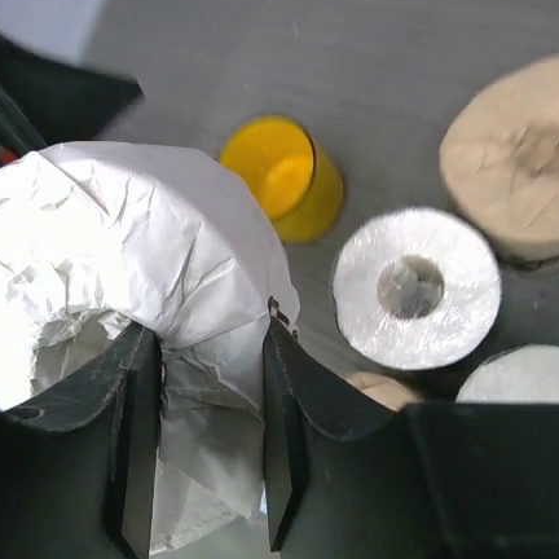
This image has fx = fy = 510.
Query: To pick up the white roll @ (417, 286), how wide is it across? Round it. Use a full sentence.
Result: In reality, the white roll @ (417, 286) is 9 cm wide.
Query: Depth to the beige roll @ (537, 154), please. Round it. Use a full sentence.
Result: The beige roll @ (537, 154) appears at a camera distance of 28 cm.
Query: If I'm looking through this camera, how far away is the white roll @ (417, 286)? Round it. Use a full sentence.
Result: From the lens, the white roll @ (417, 286) is about 30 cm away.
